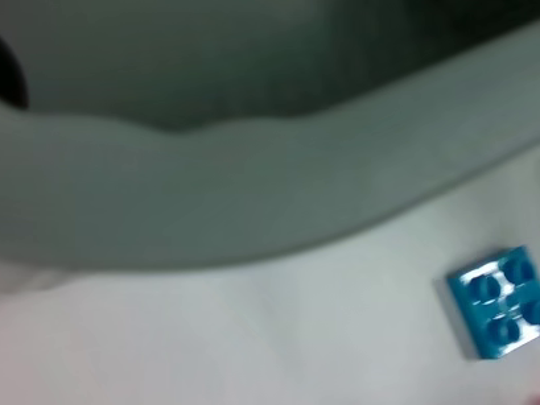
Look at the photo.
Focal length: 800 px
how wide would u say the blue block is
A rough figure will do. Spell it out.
three centimetres

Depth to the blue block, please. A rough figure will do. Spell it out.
twenty-eight centimetres

